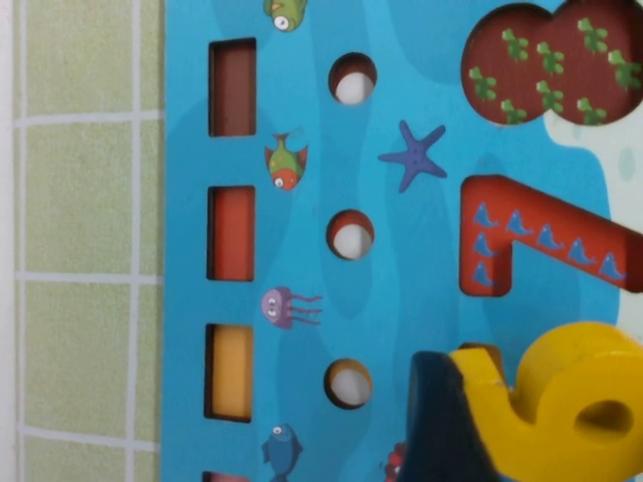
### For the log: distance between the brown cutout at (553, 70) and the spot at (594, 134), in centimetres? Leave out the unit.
1.7

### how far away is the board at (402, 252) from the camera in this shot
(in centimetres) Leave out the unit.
14.1

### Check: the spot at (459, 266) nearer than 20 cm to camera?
Yes.

